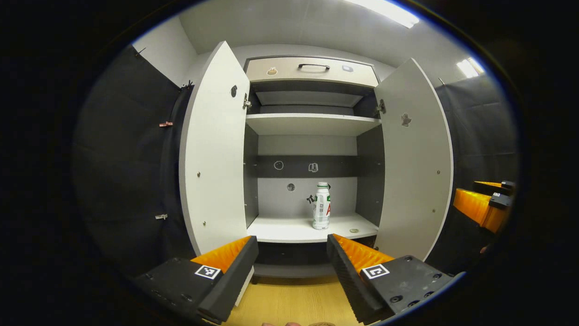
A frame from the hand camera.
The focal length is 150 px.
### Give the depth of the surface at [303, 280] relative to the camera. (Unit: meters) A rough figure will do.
About 0.41 meters from the camera.

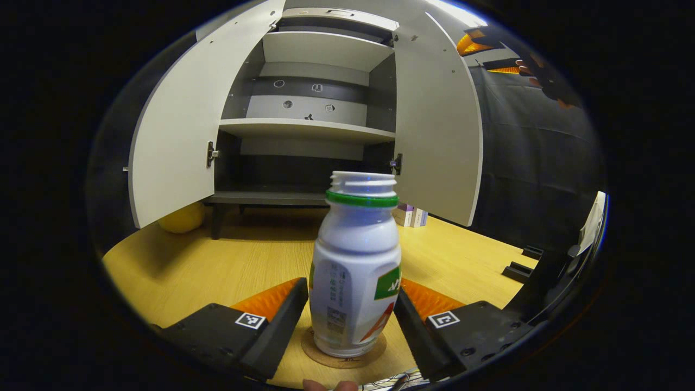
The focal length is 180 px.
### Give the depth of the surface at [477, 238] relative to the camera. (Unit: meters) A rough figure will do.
About 0.48 meters from the camera.

